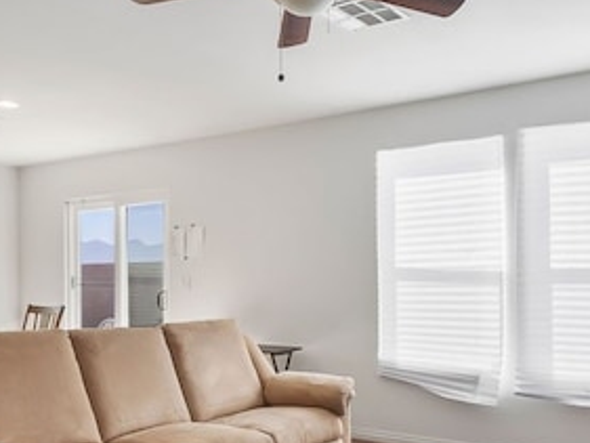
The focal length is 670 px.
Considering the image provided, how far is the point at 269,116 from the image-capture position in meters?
5.33

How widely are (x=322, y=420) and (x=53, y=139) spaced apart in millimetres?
3909

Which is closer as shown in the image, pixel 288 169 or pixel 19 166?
pixel 288 169

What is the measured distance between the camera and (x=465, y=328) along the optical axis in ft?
14.7

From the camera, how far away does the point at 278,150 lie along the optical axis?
5.60 m

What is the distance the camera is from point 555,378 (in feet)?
13.4

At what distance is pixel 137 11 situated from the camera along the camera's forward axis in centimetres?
331

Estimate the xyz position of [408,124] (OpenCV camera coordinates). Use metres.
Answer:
(0.82, -0.68, 4.94)

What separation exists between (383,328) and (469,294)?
2.35ft

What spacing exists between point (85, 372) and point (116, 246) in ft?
12.3

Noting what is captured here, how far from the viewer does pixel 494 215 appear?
4.46 m

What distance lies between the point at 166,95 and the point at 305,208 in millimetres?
1389

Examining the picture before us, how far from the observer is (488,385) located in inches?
170

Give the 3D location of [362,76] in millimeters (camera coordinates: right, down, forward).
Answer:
(425, -889, 4319)

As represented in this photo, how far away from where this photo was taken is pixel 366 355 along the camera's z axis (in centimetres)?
498

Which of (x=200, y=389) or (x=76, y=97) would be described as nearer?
(x=200, y=389)

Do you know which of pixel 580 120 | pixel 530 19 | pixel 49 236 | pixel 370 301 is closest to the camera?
pixel 530 19

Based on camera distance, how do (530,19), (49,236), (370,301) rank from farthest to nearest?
(49,236) → (370,301) → (530,19)

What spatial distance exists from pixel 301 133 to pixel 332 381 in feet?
7.84

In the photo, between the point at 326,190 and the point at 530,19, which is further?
the point at 326,190

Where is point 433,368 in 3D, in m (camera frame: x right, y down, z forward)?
(0.97, 1.03, 4.59)

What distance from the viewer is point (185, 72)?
13.9ft

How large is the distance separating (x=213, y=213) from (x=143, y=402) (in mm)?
2950
